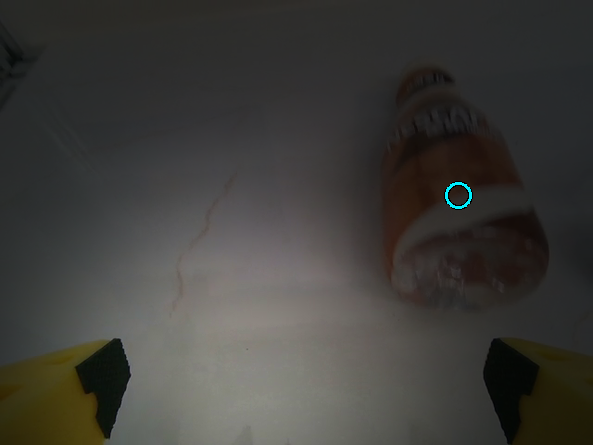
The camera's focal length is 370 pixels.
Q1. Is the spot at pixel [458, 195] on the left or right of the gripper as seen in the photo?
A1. right

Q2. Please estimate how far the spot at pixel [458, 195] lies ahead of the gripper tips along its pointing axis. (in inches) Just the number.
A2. 2

